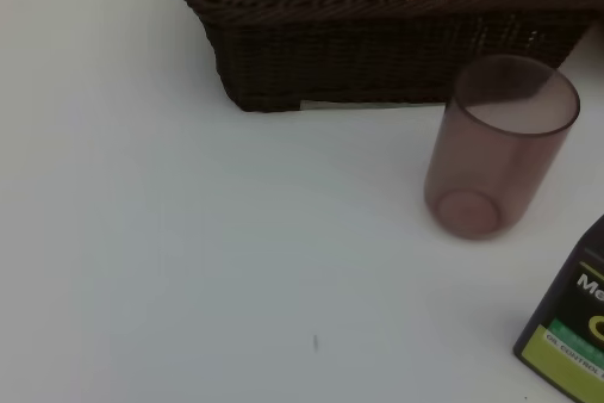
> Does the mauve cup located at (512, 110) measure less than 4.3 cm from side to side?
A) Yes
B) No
B
